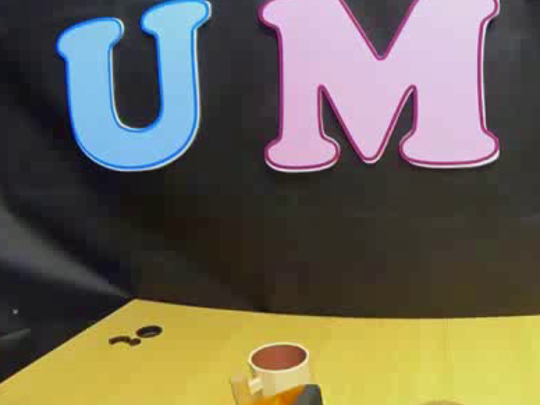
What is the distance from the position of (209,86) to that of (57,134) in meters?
0.369

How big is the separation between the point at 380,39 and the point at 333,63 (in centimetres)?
8.0

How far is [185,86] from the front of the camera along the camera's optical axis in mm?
707

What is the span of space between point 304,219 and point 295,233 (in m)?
0.035

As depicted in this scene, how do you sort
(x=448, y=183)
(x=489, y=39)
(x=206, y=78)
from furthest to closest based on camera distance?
(x=206, y=78) > (x=448, y=183) > (x=489, y=39)

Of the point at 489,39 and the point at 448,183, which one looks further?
the point at 448,183

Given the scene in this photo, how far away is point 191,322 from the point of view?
86.8cm

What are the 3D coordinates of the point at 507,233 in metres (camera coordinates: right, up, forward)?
(0.375, -0.058, 0.641)

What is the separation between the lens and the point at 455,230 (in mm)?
668

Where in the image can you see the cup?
(276, 369)

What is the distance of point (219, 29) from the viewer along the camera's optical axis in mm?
669

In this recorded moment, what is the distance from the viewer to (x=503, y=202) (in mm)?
626

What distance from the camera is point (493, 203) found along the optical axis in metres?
0.632

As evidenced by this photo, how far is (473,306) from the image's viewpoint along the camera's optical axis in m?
0.713

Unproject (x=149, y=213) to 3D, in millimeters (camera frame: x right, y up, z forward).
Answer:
(-233, -24, 837)

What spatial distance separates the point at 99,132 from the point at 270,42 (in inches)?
14.24

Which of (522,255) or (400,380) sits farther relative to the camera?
(522,255)

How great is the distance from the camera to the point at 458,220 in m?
0.660
